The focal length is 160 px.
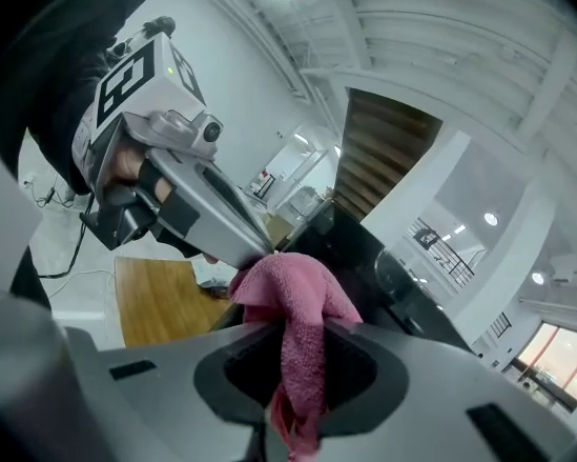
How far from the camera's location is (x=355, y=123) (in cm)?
207.1

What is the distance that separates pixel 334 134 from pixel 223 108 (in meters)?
2.211

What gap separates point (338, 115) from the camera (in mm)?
2483

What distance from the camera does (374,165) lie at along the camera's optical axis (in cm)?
216.6

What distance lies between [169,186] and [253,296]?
0.292 feet

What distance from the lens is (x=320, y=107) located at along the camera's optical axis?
2.548 m

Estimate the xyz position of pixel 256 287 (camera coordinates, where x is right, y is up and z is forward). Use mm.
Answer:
(-21, -36, 98)

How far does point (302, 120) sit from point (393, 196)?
3.064 metres

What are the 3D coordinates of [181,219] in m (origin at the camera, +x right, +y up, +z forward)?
(-0.070, 0.008, 0.095)

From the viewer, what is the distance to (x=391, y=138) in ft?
5.677

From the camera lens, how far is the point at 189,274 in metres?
0.560

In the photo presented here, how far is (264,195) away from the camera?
450.6 cm

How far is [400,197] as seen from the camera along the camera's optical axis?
107.5 centimetres

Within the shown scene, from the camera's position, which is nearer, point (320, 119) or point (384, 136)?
point (384, 136)

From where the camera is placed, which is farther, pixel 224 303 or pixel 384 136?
pixel 384 136

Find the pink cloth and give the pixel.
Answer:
[294,322]

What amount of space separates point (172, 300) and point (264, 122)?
3358mm

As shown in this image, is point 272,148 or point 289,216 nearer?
point 289,216
